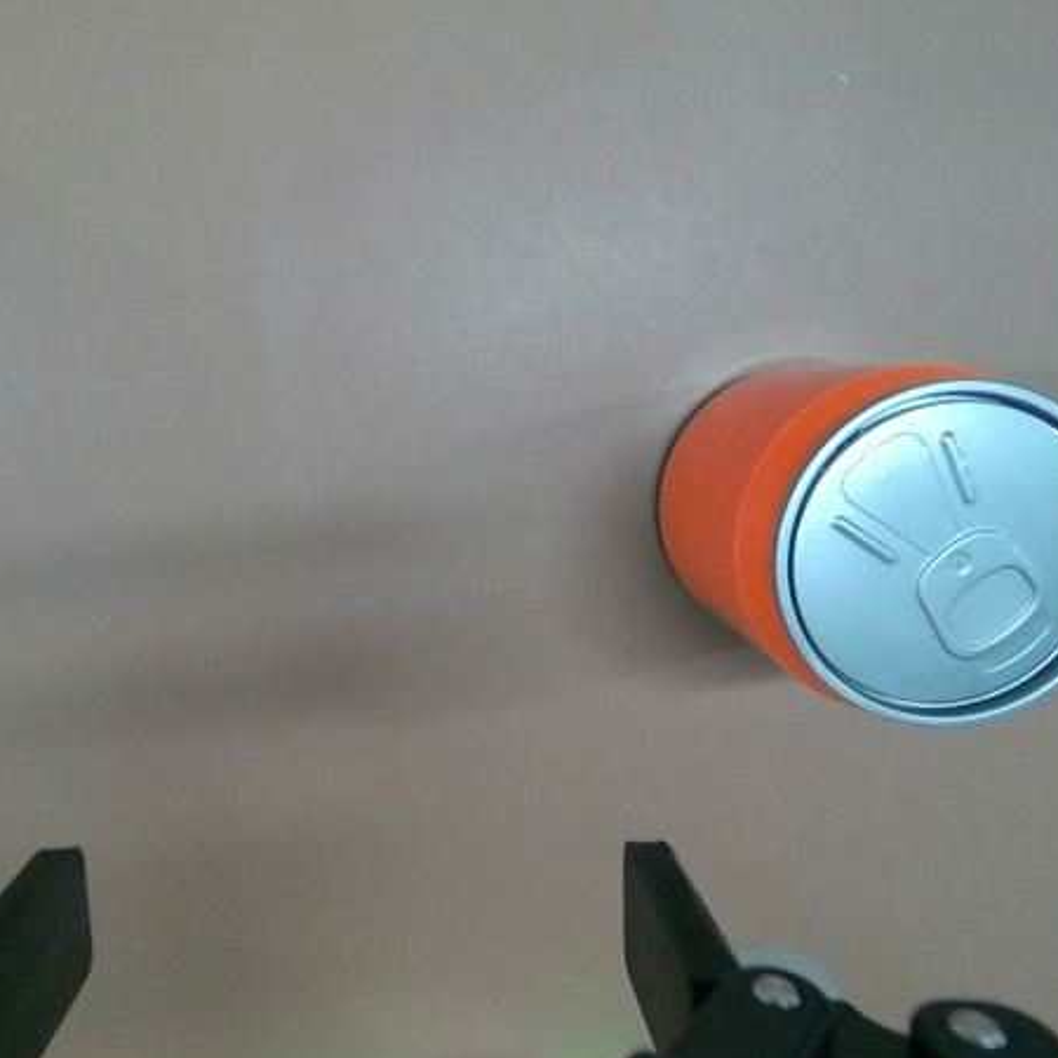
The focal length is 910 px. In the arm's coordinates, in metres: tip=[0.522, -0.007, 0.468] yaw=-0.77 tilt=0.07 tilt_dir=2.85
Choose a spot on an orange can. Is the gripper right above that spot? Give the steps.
Orange can: at (894, 546)
Spot straight below the gripper: (436, 510)
Gap right in the picture ~ 0.221 m
Gap up in the picture ~ 0.008 m (as if seen from straight overhead; perspective puts the point's pixel below the landing spot)
Picture right, in the arm's axes = (cos(yaw), sin(yaw)) = (cos(-0.77), sin(-0.77)) = (0.718, -0.696)
Picture up, in the arm's axes = (-sin(yaw), cos(yaw)) = (0.696, 0.718)
Move = gap right * picture right + gap up * picture up = 0.221 * (0.718, -0.696) + 0.008 * (0.696, 0.718) = (0.164, -0.148) m
Goal = tip + move = (0.522, -0.007) + (0.164, -0.148) = (0.686, -0.155) m
Length of the move = sqrt(0.164**2 + (-0.148)**2) = 0.221 m
Lined up (within 0.02 m)? 0.221 >= 0.02, so no
